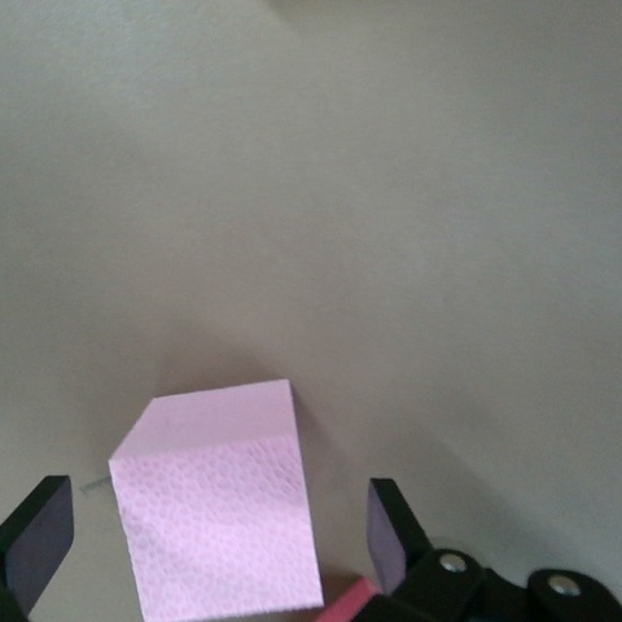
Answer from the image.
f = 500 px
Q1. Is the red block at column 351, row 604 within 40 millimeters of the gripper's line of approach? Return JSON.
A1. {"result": false}

